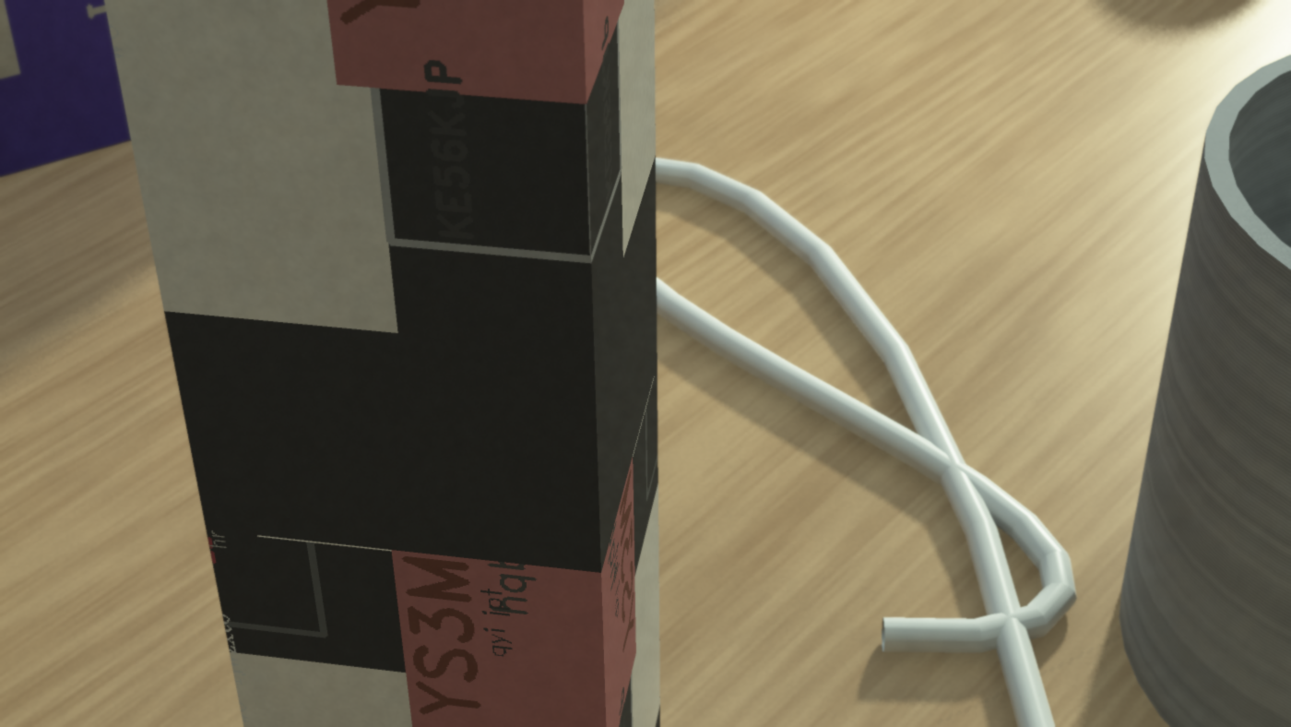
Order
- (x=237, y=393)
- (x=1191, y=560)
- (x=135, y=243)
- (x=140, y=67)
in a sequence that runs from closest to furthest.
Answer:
(x=140, y=67)
(x=237, y=393)
(x=1191, y=560)
(x=135, y=243)

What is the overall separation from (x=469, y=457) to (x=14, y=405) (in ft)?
0.548

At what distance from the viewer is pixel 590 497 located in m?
0.210

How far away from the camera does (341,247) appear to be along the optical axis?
0.643 feet

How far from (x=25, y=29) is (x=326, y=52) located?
23.3 centimetres

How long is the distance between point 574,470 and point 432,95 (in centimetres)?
4.5

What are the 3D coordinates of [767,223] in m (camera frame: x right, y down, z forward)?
(0.023, -0.027, 0.387)

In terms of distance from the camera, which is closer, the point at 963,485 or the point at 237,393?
the point at 237,393

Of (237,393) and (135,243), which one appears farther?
(135,243)

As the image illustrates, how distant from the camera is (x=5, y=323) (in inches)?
14.53

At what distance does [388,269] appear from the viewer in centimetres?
19.7

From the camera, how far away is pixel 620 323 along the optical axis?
21.4 cm

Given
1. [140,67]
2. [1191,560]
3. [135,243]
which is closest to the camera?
[140,67]

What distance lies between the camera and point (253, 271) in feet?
0.655

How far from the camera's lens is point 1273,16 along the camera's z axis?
0.458m

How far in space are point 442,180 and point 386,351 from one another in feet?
0.073

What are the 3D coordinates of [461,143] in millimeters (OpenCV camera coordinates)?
(-17, -20, 186)

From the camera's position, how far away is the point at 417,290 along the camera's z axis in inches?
7.78

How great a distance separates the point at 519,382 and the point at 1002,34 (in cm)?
27.7

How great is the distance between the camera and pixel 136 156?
194 millimetres

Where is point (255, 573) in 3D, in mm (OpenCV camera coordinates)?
(-44, 24, 226)

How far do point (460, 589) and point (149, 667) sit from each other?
0.096 meters

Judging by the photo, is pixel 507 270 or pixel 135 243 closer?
pixel 507 270
